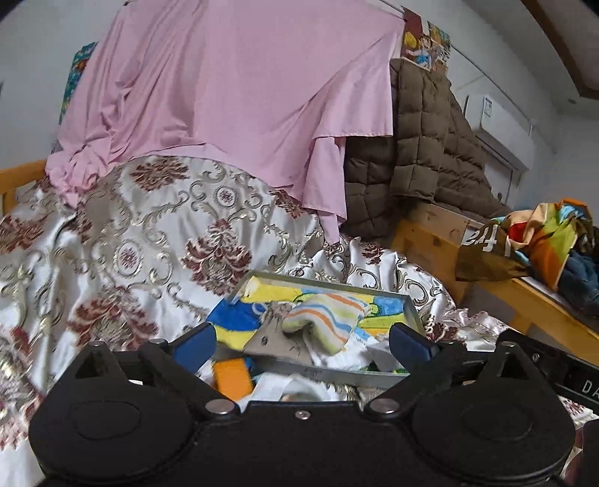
Along the viewing direction, how far away is pixel (394, 467) (millimeters)? Number only.
Answer:
41
What distance separates pixel (349, 277) from pixel (350, 69) (millimeters)? Number only.
Answer:
787
Give me the range from the camera to pixel (349, 277). Give it in millimeters. Number only.
Answer:
655
What depth does the camera see pixel (267, 378) at (millimeters)? Number only.
Answer:
294
Could you estimate how far pixel (350, 69) is from the camera (millimeters)? Number only.
Answer:
866
Depth reading at pixel (267, 215) (millimeters)? Number only.
Answer:
699
